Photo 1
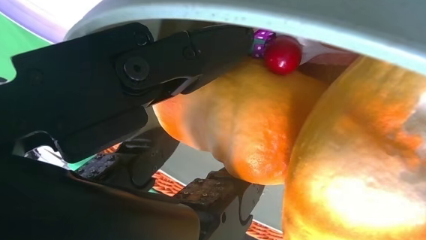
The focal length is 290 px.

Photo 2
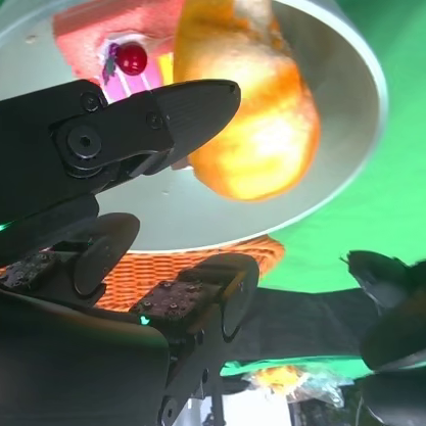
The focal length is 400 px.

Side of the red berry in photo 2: left.
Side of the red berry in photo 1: right.
